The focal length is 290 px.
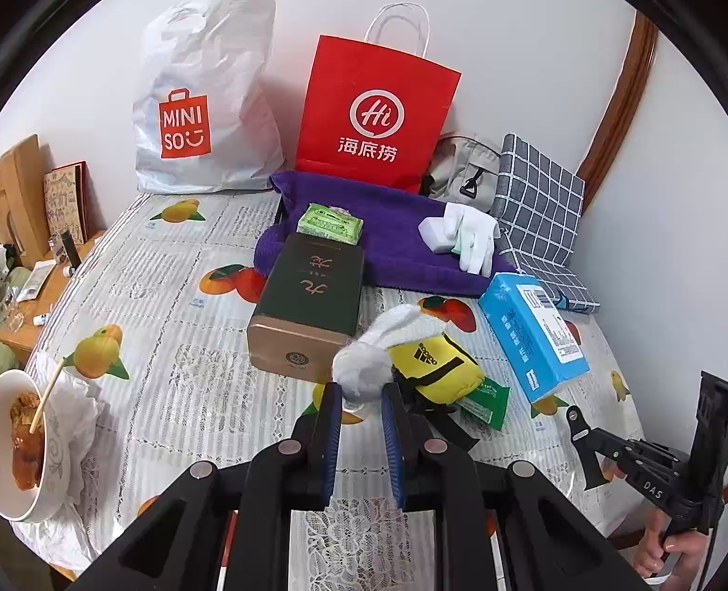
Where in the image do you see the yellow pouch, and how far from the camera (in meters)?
(433, 367), 0.248 meters

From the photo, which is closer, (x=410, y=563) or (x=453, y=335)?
(x=410, y=563)

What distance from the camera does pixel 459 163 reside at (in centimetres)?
48.2

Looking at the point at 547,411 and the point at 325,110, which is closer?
the point at 547,411

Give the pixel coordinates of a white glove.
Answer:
(378,348)

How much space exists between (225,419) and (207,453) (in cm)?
3.1

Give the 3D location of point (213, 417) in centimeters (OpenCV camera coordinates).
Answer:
(-11.8, 9.3, 18.8)

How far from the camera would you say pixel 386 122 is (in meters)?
0.40

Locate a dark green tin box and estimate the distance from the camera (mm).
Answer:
(313, 297), 219 mm

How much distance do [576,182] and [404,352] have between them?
57.6 cm

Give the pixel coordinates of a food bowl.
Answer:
(16, 443)

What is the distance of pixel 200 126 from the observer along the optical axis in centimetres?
29.0

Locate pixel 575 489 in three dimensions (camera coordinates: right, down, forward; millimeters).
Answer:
(246, 214, 206)

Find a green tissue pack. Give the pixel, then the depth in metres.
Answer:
(329, 223), 0.342 metres

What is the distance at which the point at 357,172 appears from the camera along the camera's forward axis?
466mm

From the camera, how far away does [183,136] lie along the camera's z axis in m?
0.29

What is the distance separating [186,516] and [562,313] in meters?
0.56

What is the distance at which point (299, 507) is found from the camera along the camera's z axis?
59mm

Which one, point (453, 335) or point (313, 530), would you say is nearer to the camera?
point (313, 530)

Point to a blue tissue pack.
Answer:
(529, 330)

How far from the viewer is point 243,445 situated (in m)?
0.18

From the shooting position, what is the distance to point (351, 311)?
0.22 metres

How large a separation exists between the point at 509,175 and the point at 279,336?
1.501ft
